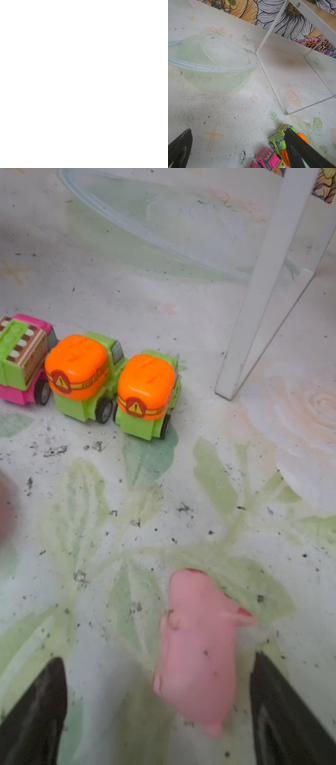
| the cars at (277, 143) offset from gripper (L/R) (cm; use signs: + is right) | +7 |
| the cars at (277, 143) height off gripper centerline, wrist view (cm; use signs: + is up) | -8 |
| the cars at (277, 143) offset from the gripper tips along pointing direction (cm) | 4 |
